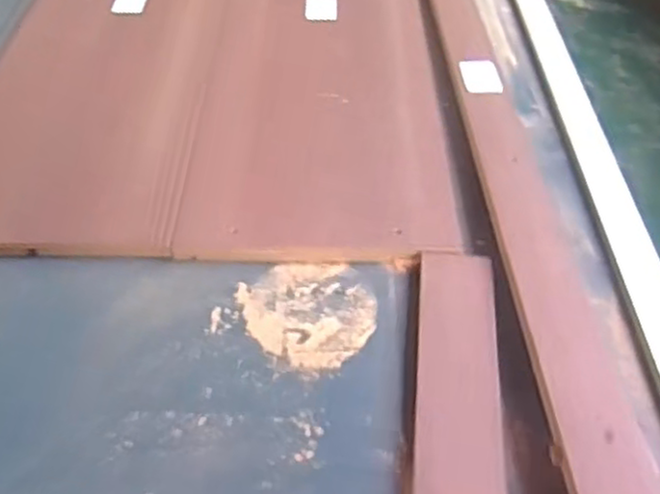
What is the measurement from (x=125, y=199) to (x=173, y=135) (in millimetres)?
104

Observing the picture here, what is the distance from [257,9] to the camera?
100.7 centimetres

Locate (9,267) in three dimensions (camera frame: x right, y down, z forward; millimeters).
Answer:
(-317, 20, 694)

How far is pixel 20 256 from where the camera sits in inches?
27.57

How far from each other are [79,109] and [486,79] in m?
0.481

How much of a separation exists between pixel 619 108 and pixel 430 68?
1.697 m

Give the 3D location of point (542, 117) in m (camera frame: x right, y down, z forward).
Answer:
(0.248, -0.151, 0.837)

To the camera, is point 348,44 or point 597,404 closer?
point 597,404

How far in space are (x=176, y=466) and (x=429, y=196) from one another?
1.162 ft

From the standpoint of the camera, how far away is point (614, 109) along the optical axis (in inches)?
93.03

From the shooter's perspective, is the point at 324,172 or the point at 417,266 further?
the point at 324,172

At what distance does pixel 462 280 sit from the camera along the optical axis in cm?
64.8

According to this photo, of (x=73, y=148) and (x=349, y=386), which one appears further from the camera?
(x=73, y=148)

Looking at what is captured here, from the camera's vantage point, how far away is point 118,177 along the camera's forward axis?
755 mm

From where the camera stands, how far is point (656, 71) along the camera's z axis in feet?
7.814

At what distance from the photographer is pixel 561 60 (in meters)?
0.881

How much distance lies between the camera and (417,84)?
0.862 meters

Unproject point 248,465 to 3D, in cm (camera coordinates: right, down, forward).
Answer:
(-6.3, 16.7, 55.0)

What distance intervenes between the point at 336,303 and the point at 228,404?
138mm

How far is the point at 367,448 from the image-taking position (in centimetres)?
56.1

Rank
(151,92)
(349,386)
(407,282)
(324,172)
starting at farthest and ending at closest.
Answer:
(151,92) > (324,172) > (407,282) > (349,386)

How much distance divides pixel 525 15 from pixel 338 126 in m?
0.347

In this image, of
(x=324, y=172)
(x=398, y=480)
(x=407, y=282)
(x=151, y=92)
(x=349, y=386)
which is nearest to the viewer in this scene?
(x=398, y=480)
